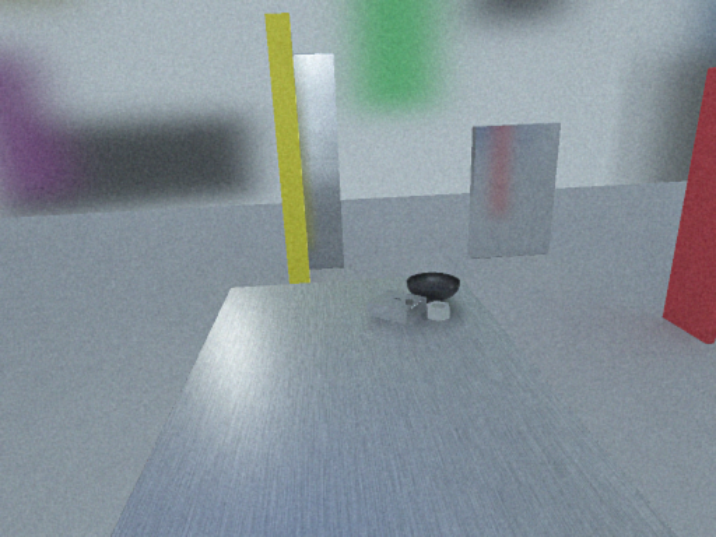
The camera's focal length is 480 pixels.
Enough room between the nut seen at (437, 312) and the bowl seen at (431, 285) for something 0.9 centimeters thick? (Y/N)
Y.

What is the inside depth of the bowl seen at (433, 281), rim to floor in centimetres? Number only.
3.4

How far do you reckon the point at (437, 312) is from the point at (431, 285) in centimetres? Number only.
14.2

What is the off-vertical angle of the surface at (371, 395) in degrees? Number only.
90

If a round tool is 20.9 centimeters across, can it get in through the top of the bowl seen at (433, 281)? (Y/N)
N.

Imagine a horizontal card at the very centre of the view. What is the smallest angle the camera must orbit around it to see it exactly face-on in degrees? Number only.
71

